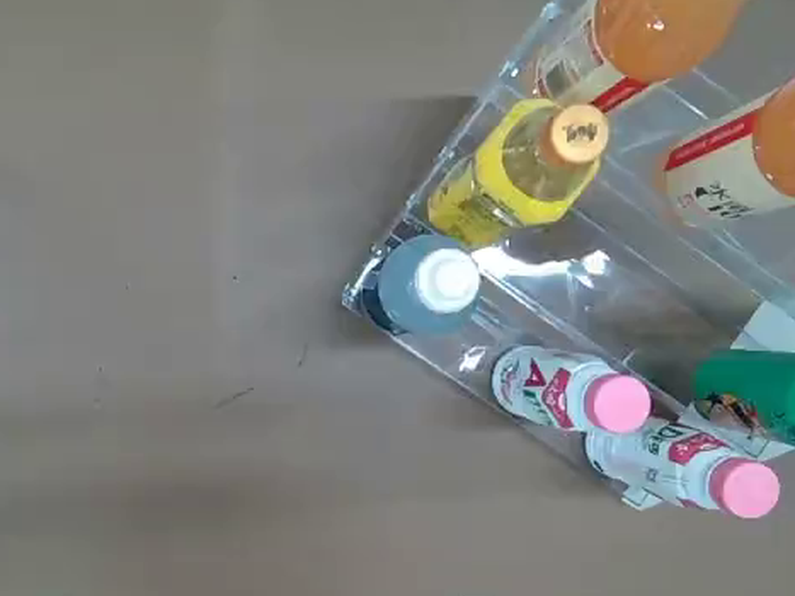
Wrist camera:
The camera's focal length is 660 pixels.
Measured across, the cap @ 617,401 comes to 0.042 m.
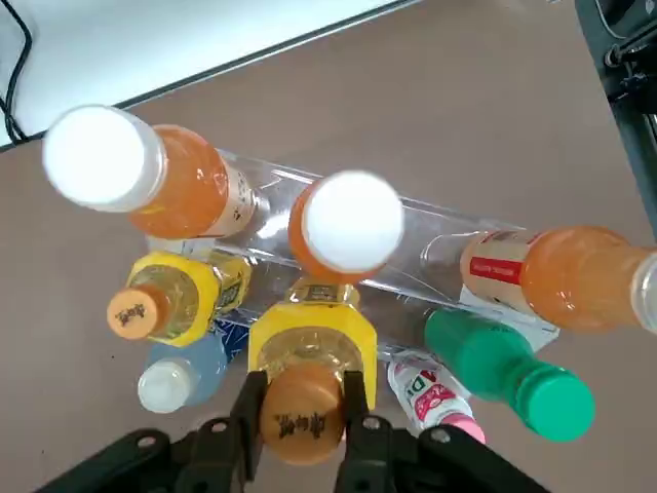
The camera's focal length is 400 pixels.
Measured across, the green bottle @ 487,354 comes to 0.054 m.
